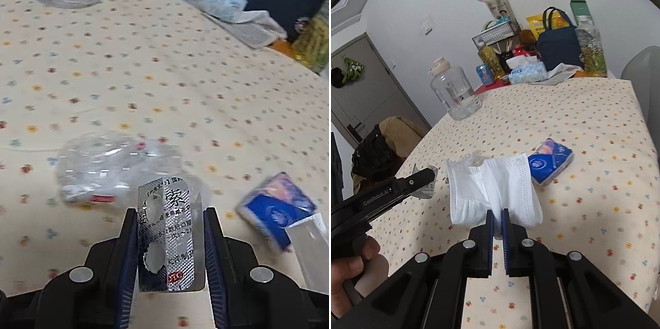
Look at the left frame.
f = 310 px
how far is the blue tissue packet at (x=274, y=210) from the silver pill blister pack at (x=168, y=238) in real life
In m, please. Leave out the unit.
Answer: 0.173
From the camera, how far is the blue tissue packet at (x=274, y=210), in m? Leave out the unit.
Answer: 0.252
Which has the larger distance to the camera, the surface at (x=295, y=129) or the silver pill blister pack at (x=168, y=238)?
Answer: surface at (x=295, y=129)
Is the surface at (x=236, y=146) farther from the camera than the surface at (x=183, y=200), or is it the other way around?
Answer: surface at (x=236, y=146)
Is it the surface at (x=140, y=253) or the surface at (x=314, y=310) that's closer to the camera?
Answer: surface at (x=314, y=310)
how far is it the surface at (x=56, y=216) to the surface at (x=183, y=200)
In m, please. Leave out the unit.
Answer: 0.121
What's the depth of the surface at (x=233, y=147) in this frame, in m? Leave out the unit.
Answer: 0.311
How far away does the surface at (x=56, y=216) sit from the point where this was shot, in m? Leave out the unit.
Answer: 0.201
